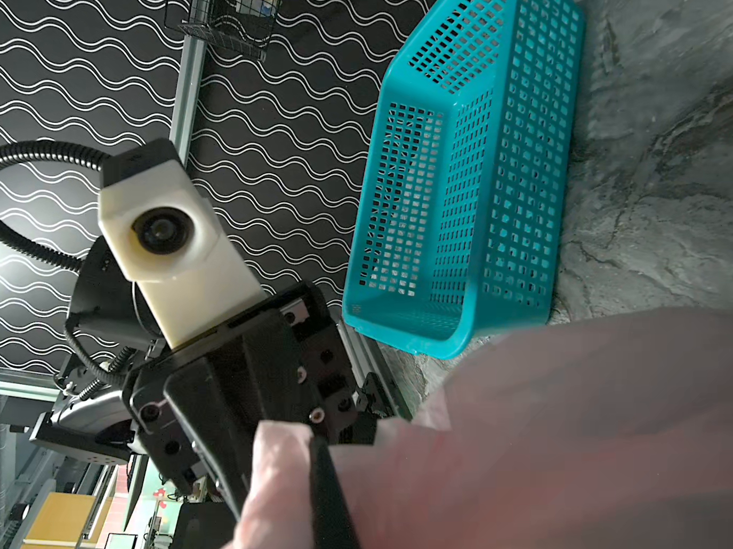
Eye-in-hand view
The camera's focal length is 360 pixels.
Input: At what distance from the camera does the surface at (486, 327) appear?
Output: 28.1 cm
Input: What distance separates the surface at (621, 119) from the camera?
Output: 31.1 cm
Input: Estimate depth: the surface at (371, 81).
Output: 61.3 cm
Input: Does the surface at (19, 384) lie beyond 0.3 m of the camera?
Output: yes
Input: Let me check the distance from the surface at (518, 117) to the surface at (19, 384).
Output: 85.7 cm
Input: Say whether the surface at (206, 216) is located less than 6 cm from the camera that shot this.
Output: no
